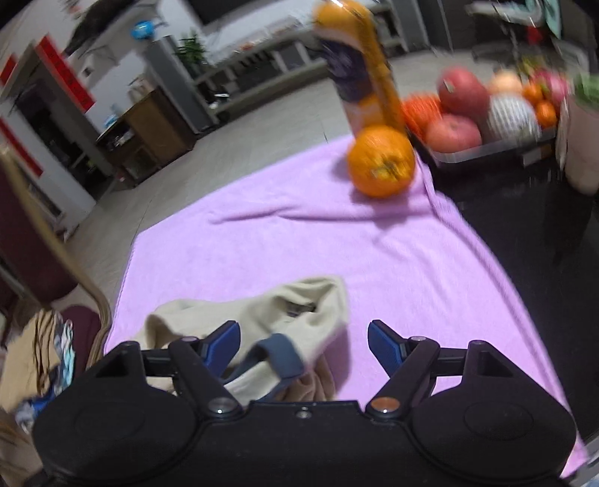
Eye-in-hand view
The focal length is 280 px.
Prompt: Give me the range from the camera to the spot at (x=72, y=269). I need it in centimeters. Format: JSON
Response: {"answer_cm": 45.8}

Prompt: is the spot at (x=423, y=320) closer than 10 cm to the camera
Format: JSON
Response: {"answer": false}

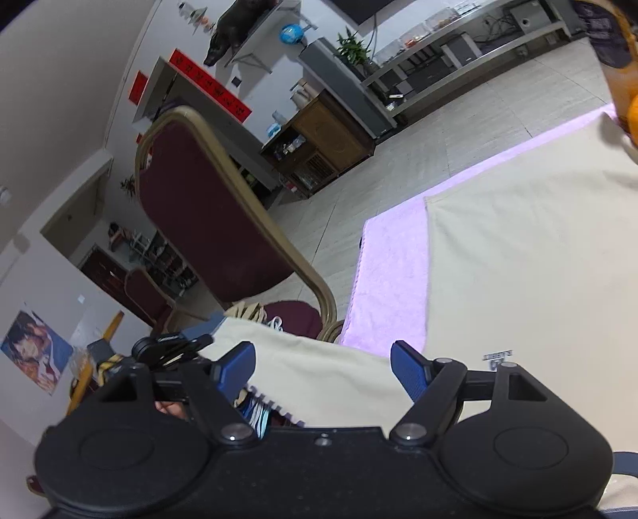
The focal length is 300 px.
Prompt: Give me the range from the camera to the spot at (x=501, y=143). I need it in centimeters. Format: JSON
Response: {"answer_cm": 108.1}

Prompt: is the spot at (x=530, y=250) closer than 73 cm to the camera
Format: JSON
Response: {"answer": true}

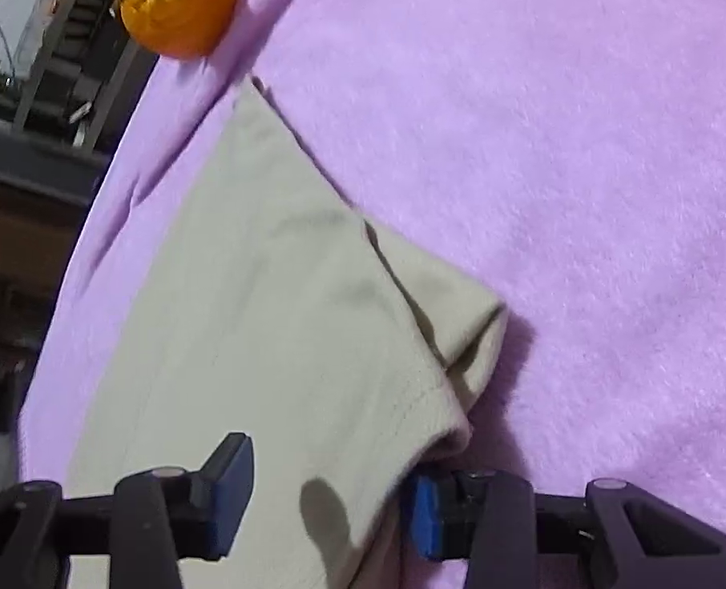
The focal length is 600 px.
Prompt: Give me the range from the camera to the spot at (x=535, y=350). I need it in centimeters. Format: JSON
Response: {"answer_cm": 13.9}

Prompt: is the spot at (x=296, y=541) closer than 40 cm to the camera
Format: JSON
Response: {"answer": true}

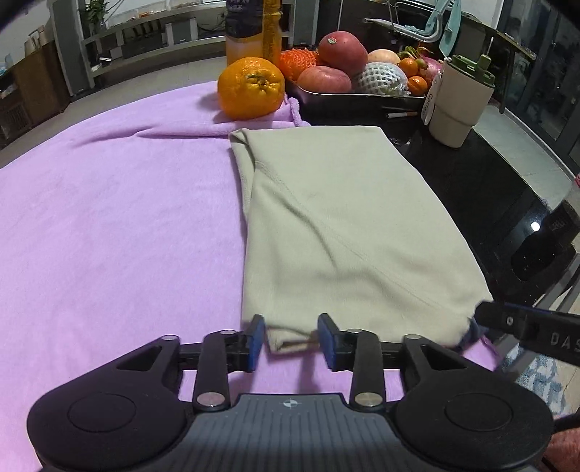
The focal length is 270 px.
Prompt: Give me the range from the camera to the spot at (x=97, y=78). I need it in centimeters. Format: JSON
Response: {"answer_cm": 135.7}

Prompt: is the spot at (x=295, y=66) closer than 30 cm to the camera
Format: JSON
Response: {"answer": false}

